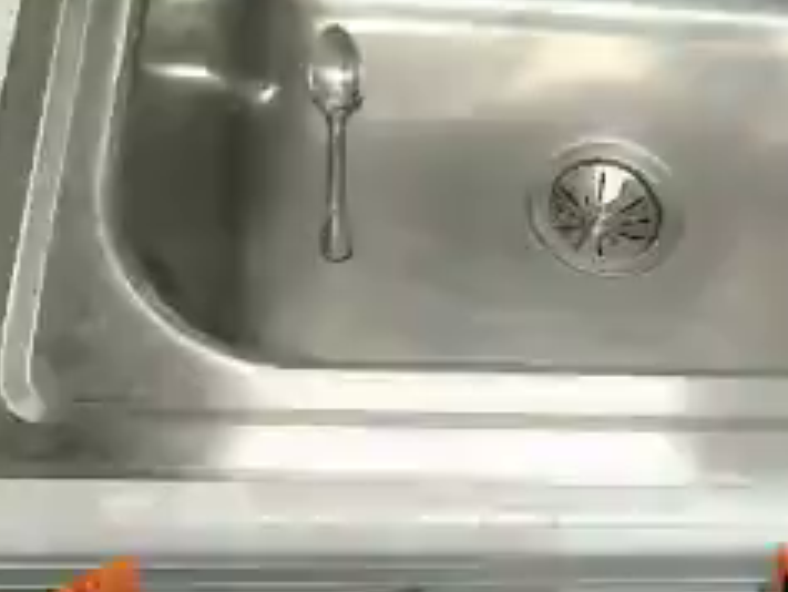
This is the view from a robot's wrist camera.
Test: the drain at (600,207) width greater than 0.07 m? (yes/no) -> Yes
